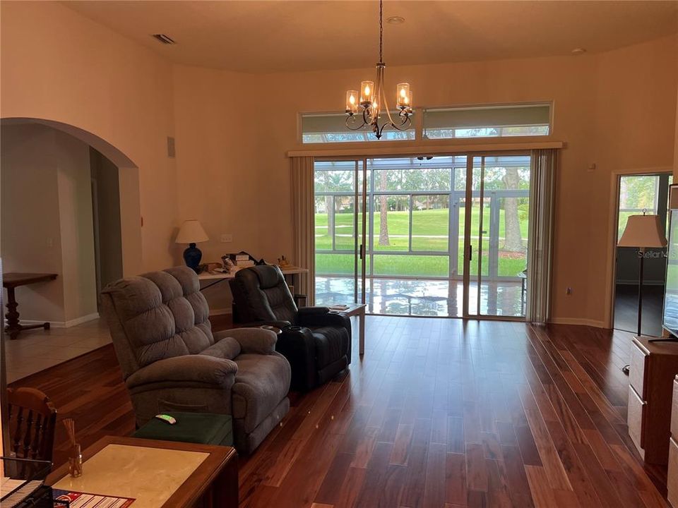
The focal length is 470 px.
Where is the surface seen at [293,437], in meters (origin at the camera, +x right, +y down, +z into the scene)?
(-0.32, 1.28, 3.27)

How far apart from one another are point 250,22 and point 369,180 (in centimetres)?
396

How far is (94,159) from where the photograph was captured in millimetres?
7191

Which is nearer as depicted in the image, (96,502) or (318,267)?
(96,502)

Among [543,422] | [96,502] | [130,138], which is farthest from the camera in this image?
[130,138]

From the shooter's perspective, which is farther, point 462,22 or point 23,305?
point 23,305

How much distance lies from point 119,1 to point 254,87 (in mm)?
2668

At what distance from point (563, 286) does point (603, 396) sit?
9.01 feet

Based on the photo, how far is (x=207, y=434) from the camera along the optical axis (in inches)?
94.8

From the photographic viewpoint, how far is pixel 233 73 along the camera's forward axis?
267 inches

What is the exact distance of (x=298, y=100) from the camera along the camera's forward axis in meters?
6.91

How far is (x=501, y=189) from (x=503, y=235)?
25.4 inches

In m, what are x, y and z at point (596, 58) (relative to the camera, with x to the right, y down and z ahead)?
(3.30, -2.51, 6.04)

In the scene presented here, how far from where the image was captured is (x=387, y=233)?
10.6 m

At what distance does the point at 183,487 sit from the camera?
1.71 meters

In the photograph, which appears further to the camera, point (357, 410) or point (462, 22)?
point (462, 22)

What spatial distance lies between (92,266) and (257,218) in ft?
7.98

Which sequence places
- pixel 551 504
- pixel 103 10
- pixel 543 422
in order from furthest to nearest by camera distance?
pixel 103 10
pixel 543 422
pixel 551 504

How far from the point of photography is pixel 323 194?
7094 millimetres

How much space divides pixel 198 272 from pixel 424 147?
3556 mm

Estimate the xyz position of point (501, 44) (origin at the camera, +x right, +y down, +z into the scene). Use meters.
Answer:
(1.96, -2.53, 5.69)

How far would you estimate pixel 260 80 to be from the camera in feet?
22.9

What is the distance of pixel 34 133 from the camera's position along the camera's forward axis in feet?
19.8
